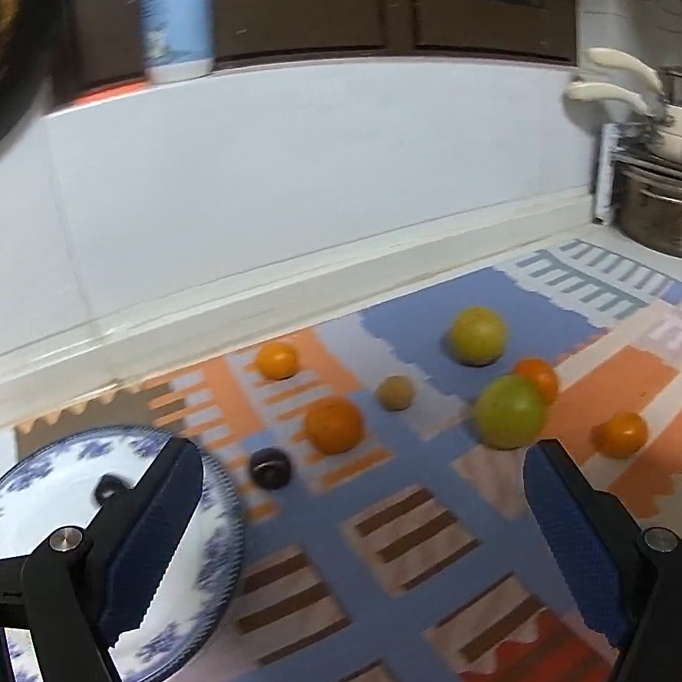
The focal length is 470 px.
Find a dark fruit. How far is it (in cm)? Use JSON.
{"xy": [269, 469], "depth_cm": 27.9}
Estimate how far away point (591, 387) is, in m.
0.352
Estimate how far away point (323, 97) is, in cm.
40.2
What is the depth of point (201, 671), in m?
0.177
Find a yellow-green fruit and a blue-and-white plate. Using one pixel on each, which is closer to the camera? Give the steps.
Yellow-green fruit: pixel (478, 336), depth ≈ 37.0 cm
Blue-and-white plate: pixel (208, 565), depth ≈ 22.7 cm
Comparison: 22.7 < 37.0
Closer: blue-and-white plate
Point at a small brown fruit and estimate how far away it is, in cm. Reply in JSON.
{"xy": [396, 393], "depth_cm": 34.2}
